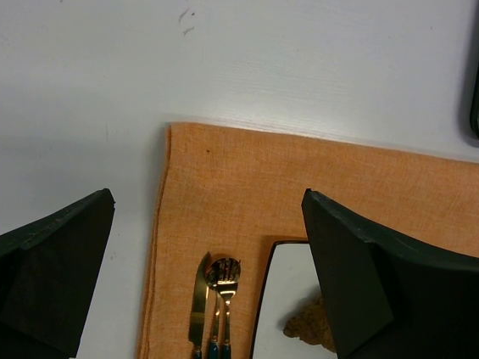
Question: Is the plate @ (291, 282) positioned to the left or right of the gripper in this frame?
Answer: From the hand's current position, the plate is to the right.

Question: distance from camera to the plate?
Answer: The z-distance from the camera to the plate is 14.8 inches.

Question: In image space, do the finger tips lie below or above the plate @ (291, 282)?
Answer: The finger tips appear above the plate @ (291, 282) in the photo.

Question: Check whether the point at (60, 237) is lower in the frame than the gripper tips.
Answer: Yes.

